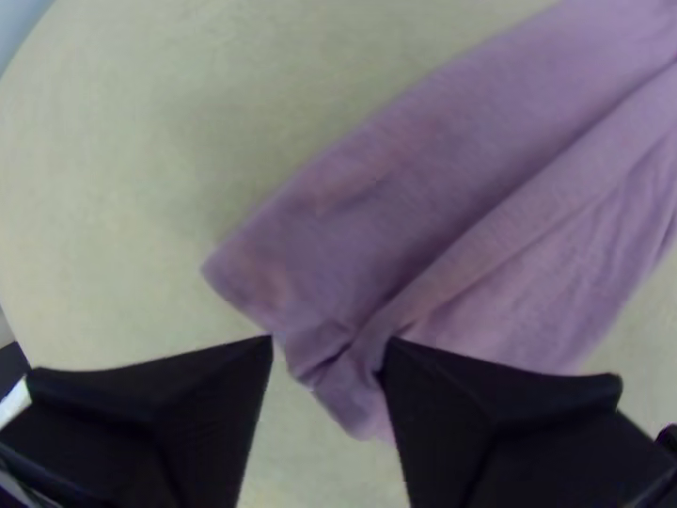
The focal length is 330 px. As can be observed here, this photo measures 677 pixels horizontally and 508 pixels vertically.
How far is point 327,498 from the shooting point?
164 mm

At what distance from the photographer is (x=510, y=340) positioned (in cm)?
13.4

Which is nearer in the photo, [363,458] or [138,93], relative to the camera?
[138,93]

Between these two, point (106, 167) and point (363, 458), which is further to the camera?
point (363, 458)

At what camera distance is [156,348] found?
15.1 centimetres

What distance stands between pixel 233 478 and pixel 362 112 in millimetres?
135

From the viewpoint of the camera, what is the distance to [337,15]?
11.5 cm

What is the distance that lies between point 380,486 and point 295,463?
5.5cm

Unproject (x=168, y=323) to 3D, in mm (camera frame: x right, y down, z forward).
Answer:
(-86, 35, 147)

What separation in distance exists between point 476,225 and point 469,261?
1.5cm

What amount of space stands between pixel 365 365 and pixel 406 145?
0.087 m

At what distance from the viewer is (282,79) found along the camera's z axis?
0.122 meters

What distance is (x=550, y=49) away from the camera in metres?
0.108

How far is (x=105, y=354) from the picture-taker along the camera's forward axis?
0.512ft

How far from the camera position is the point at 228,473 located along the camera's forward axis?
6.4 centimetres

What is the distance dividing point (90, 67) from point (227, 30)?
93mm

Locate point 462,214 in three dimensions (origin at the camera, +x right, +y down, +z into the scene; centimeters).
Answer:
(4.9, -1.6, 12.2)

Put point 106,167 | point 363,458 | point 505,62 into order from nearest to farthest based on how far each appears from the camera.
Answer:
1. point 505,62
2. point 106,167
3. point 363,458

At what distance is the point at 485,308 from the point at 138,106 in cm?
19.1

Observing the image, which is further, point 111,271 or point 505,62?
point 111,271

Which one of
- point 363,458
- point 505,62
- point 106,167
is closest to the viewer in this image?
point 505,62

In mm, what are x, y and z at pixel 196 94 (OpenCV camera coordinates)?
(-64, -73, 125)

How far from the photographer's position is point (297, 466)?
160 millimetres
